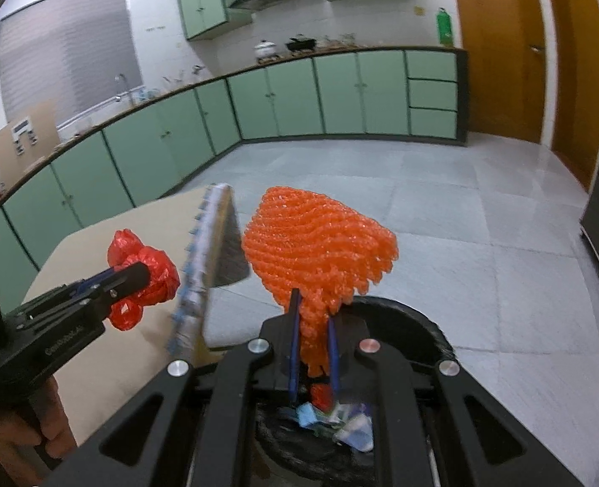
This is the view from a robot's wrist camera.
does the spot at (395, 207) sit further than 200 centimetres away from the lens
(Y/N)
N

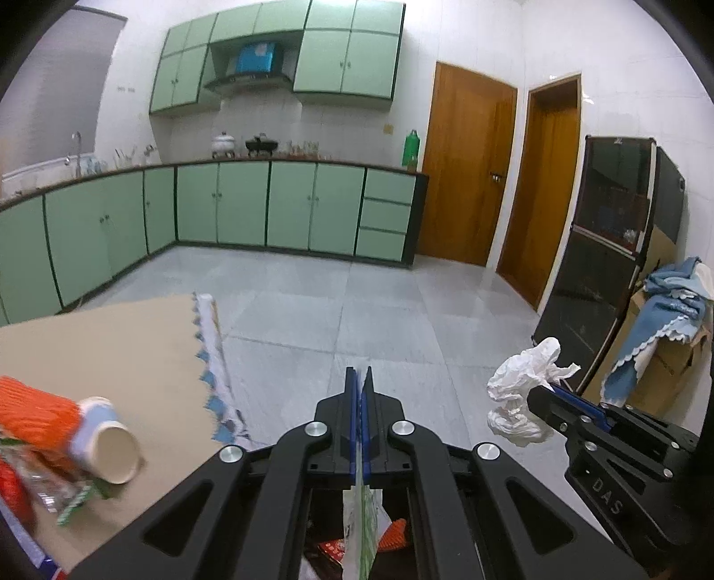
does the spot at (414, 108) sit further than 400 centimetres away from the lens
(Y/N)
N

